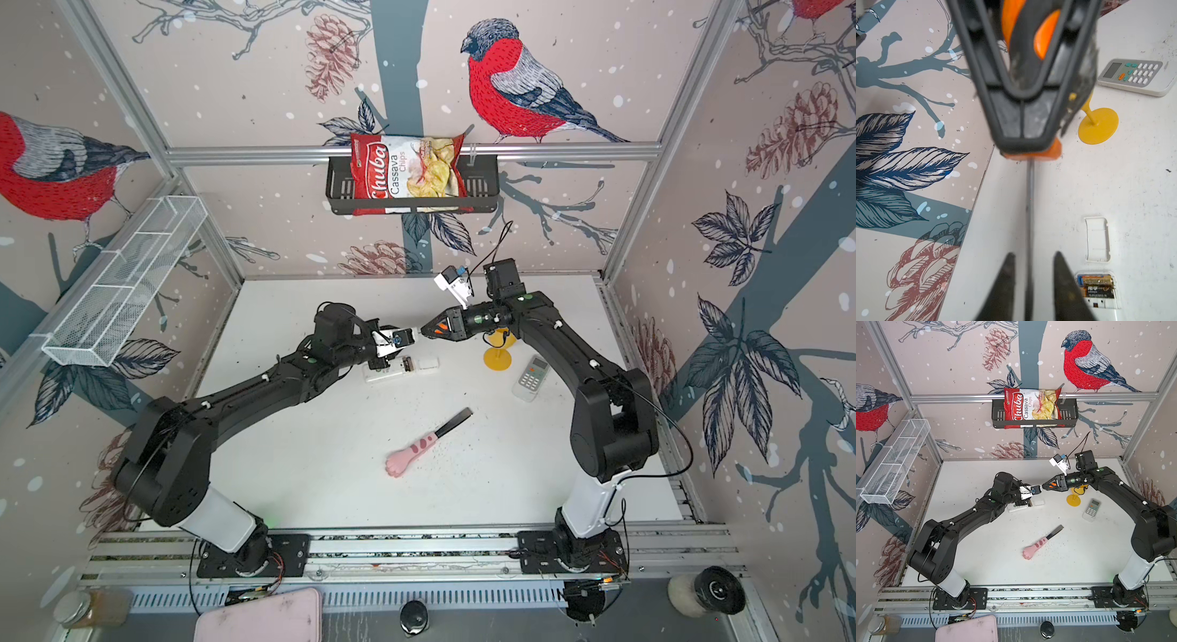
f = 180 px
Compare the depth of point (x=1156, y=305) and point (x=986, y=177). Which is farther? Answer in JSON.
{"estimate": "point (x=986, y=177)"}
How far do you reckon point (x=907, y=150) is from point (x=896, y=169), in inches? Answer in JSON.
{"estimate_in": 1.8}
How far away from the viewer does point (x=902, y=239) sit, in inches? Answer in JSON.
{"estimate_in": 16.5}
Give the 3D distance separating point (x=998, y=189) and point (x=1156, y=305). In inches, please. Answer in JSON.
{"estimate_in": 13.2}
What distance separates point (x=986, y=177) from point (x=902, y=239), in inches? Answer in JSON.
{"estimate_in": 8.7}
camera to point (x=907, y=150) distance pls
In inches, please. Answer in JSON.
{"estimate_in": 17.4}
